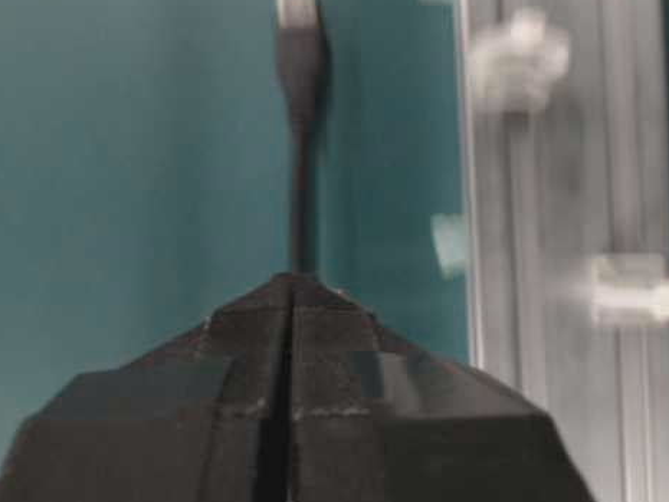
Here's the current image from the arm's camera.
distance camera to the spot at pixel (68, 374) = 0.32 m
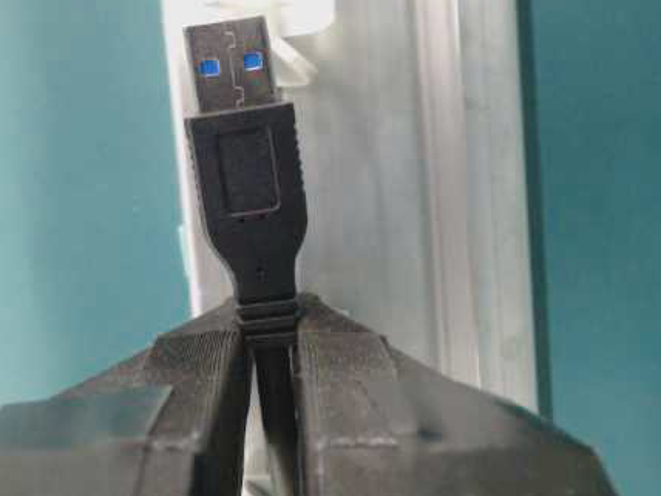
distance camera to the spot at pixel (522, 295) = 0.18 m
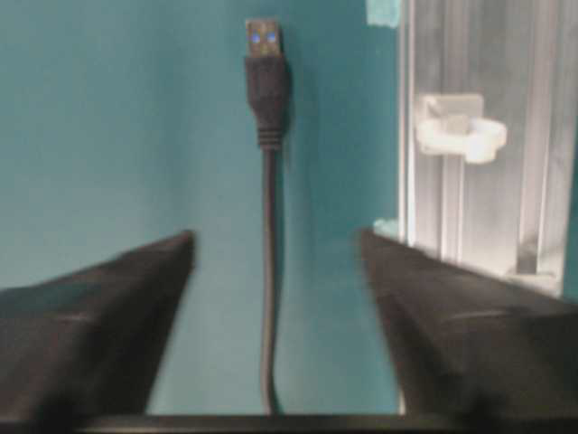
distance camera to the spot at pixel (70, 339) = 0.08 m
